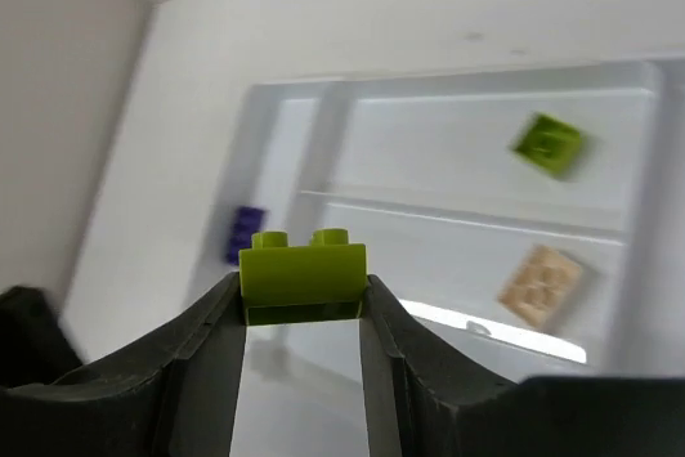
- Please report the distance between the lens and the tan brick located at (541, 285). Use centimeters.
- 30.8 cm
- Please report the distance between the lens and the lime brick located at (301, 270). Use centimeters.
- 12.7 cm
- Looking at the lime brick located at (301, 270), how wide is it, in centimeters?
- 2.0 cm
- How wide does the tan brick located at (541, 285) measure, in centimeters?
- 3.5 cm
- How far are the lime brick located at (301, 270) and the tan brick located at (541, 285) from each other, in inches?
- 9.1 in
